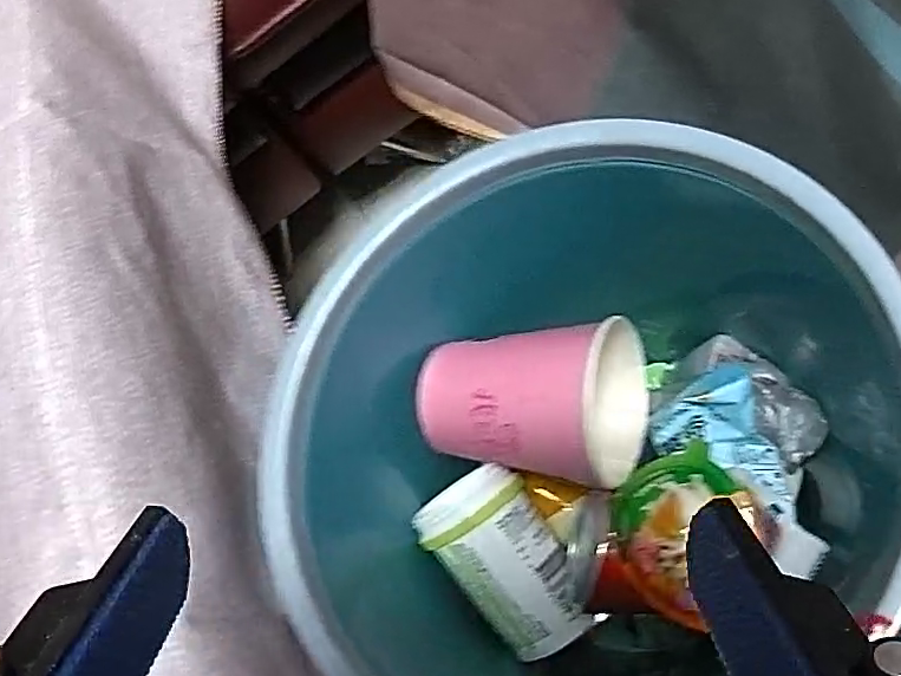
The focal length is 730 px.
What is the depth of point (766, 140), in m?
0.26
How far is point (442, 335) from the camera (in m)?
0.32
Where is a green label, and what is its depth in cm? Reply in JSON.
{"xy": [498, 560], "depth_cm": 30.4}
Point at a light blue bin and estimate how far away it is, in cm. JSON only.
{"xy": [568, 240], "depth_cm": 29.6}
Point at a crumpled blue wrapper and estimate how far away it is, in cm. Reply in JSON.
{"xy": [735, 407], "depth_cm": 27.3}
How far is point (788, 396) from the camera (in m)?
0.29
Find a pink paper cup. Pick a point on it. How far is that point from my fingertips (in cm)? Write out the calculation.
Where the fingertips would meet: pixel (445, 522), depth ≈ 12.9 cm
Pink paper cup: pixel (522, 401), depth ≈ 28.7 cm
Ahead = object depth - fingertip depth = 28.7 - 12.9 = 15.8 cm
Right of the fingertips ≈ 3.2 cm
Down from the fingertips ≈ -0.5 cm
Distance = √(ahead² + right² + down²) = √(15.8² + 3.2² + (-0.5)²) = 16.1 cm
